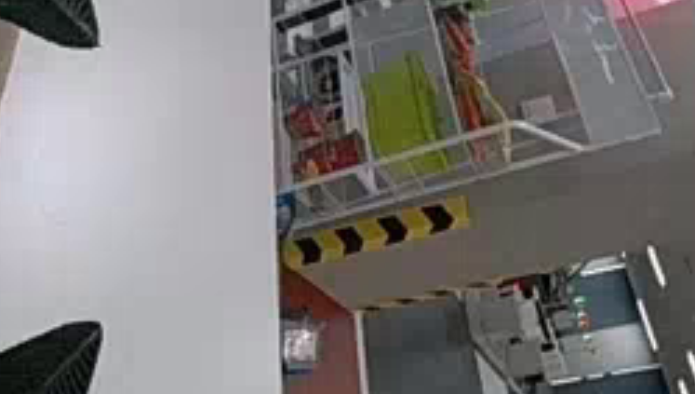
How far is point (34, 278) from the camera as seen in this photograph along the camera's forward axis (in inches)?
13.93

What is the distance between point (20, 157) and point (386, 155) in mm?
1489

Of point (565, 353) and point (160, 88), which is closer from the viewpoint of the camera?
point (160, 88)

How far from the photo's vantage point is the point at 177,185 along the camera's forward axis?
51.6 cm

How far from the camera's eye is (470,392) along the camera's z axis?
595.5 cm

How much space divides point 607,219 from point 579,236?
6.31 inches

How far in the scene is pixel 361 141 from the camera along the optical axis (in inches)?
77.98

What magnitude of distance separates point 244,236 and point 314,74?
80.04 inches

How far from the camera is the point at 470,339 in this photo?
6.744m

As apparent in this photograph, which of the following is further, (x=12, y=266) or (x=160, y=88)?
(x=160, y=88)

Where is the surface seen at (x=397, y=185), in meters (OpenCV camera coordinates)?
(0.161, -0.037, 1.962)

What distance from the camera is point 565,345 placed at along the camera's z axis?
11.572 m

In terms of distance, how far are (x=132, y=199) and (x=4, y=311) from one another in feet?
0.471

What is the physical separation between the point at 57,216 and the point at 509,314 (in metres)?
7.532

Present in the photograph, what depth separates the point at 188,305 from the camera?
19.04 inches

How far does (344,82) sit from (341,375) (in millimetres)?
1539

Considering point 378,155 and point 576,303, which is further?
point 576,303

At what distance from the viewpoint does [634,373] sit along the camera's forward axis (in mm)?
11382

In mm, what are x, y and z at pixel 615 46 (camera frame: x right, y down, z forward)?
(853, -481, 1932)

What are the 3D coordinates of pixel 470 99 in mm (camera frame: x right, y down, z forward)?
(359, -287, 1779)

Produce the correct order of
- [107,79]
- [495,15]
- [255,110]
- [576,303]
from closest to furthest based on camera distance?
[107,79], [255,110], [495,15], [576,303]

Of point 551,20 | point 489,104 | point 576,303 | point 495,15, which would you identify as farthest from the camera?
point 576,303

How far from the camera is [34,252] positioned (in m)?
0.358
